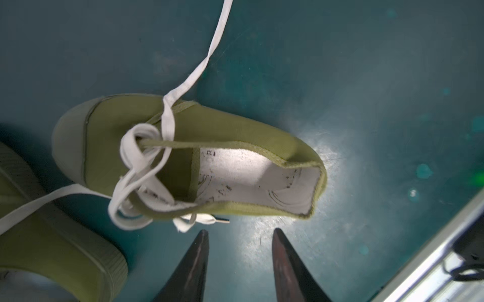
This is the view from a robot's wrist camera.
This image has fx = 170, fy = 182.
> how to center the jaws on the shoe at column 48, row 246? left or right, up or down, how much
left 0.188 m, down 0.068 m
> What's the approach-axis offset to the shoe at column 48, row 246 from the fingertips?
0.044 m
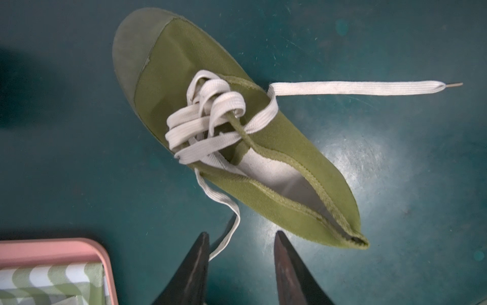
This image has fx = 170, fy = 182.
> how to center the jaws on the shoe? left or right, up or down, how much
left 0.018 m, up 0.055 m
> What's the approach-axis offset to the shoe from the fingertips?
0.044 m
